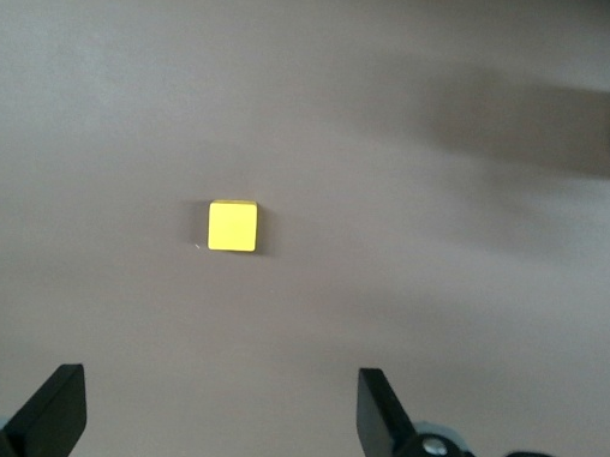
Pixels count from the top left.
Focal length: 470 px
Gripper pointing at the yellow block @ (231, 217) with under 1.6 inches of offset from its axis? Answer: yes
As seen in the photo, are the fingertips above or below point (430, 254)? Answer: below
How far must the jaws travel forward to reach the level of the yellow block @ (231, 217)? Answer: 33.0 centimeters
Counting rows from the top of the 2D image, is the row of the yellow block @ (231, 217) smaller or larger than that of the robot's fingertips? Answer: smaller
